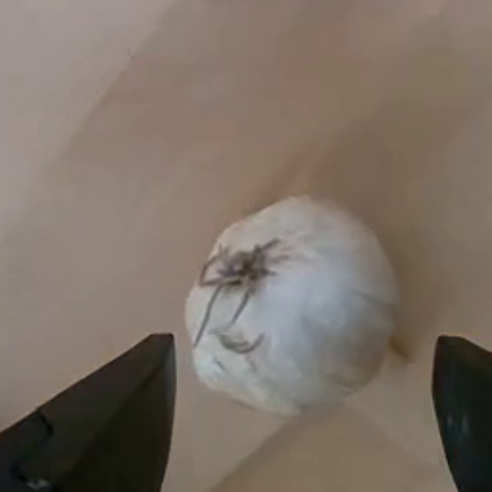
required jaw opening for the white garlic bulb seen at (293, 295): 1.6 inches.
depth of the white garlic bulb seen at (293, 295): 4.6 inches.
